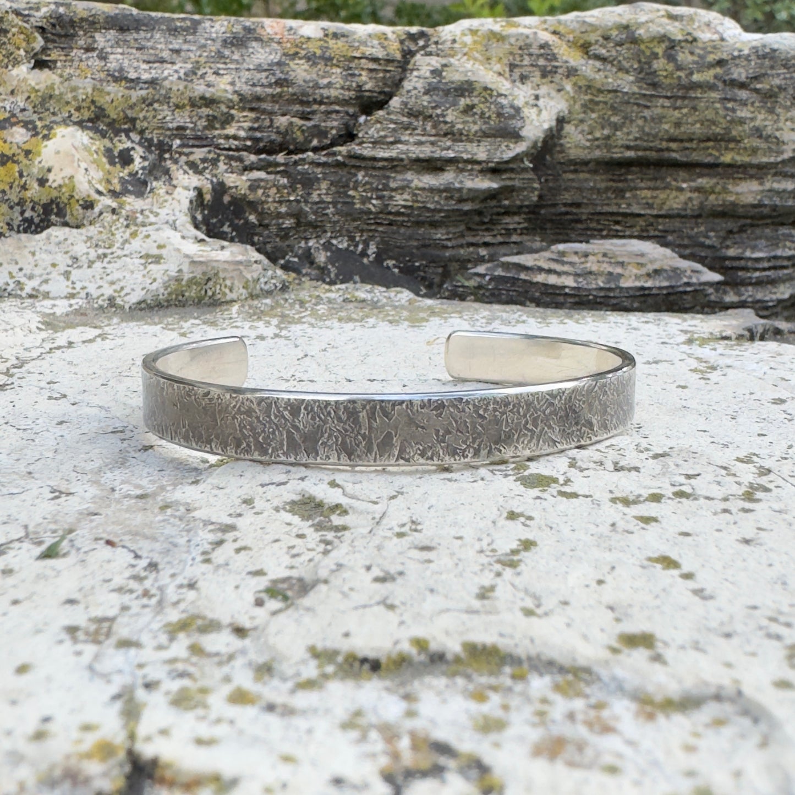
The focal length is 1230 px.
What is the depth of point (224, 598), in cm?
12.8
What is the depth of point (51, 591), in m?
0.129
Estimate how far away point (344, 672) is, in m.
0.119
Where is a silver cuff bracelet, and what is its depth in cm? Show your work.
Location: (396, 423)
Endpoints: (146, 411), (631, 399)
Apparent span = √((631 - 146)² + (411 - 399)²) = 485 px
Physical span ≈ 6.3 cm
Distance from the camera = focal length · physical span / apparent span = 1230 · 6.3 / 485 = 16.0 cm
